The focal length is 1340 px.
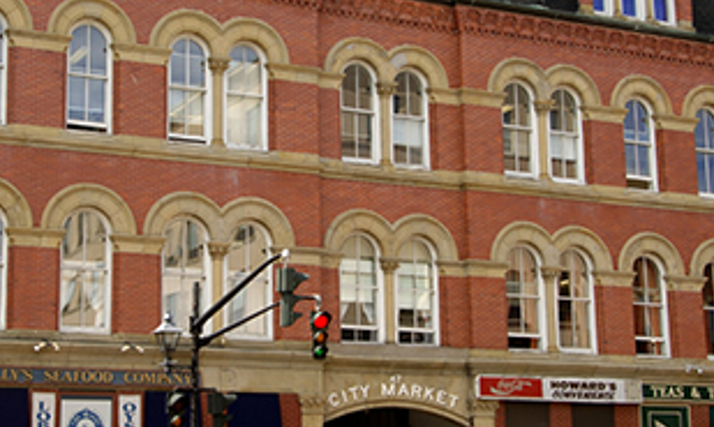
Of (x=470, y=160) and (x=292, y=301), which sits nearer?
(x=292, y=301)

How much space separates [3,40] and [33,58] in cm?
69

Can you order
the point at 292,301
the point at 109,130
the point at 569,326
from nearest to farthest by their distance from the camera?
the point at 292,301
the point at 109,130
the point at 569,326

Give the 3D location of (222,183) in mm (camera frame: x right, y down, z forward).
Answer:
(-2782, -623, 27780)

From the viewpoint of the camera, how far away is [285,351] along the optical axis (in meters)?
27.5

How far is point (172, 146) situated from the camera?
89.4 ft

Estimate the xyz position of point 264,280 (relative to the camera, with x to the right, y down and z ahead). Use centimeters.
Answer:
(-195, 141, 2816)

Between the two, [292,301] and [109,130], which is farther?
[109,130]

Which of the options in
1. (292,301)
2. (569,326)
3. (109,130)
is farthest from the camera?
(569,326)

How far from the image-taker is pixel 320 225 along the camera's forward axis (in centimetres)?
2872

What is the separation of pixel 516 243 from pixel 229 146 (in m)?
7.31

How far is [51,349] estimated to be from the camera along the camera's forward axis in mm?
25208

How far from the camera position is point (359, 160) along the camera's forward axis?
30013 millimetres

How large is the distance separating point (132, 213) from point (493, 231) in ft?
28.5

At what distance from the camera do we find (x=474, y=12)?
31.6 metres

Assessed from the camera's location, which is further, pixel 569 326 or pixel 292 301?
pixel 569 326

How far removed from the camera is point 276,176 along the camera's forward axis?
93.1ft

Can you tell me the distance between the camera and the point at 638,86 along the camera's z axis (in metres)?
33.5

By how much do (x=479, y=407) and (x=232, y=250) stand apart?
659cm

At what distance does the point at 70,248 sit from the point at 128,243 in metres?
1.14

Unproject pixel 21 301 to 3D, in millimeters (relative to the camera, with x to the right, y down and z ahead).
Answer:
(-6379, 1671, 25321)

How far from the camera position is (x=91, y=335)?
25.8 metres

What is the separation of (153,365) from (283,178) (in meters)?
4.99
